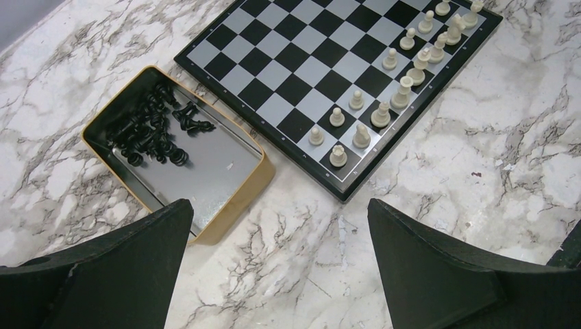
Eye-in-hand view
How far ahead along the tool axis is the chessboard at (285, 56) from the TCP? I need it in m.
0.250
